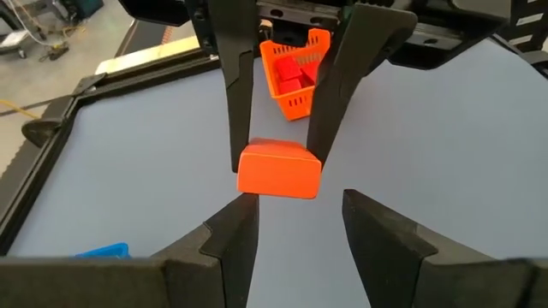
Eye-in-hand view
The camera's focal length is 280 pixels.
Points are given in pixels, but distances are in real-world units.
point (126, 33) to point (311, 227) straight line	377.5 centimetres
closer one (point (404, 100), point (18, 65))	point (404, 100)
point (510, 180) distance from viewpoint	27.6 centimetres
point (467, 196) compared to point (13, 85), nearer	point (467, 196)
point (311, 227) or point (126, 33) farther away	point (126, 33)
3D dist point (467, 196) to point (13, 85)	411.2 centimetres
